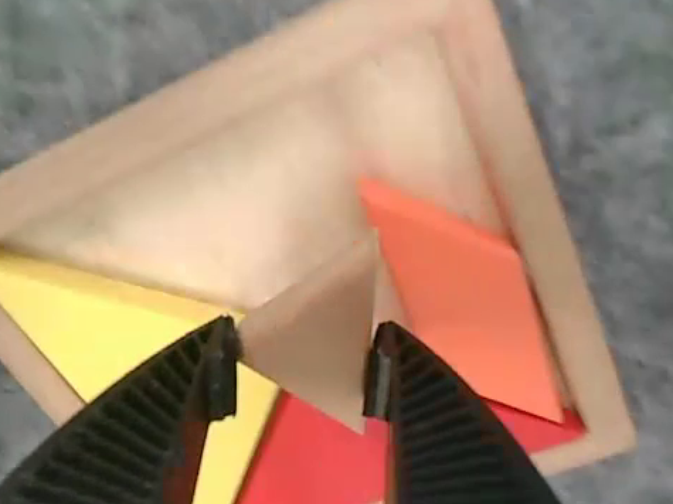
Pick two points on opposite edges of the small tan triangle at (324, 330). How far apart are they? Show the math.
Real span ≈ 2.5 cm
Edge pixels: (241, 323), (370, 334)
Span in pixels = √((370 − 241)² + (334 − 323)²) = 129 px
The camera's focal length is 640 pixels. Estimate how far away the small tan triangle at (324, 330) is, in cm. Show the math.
Depth = focal length × real span / span in pixels = 640 × 2.5 / 129 = 12.4 cm
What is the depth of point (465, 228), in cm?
12.8
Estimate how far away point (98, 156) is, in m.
0.121
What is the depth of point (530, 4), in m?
0.115
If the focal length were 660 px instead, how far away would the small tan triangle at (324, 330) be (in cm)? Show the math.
Depth = focal length × real span / span in pixels = 660 × 2.5 / 129 = 12.8 cm
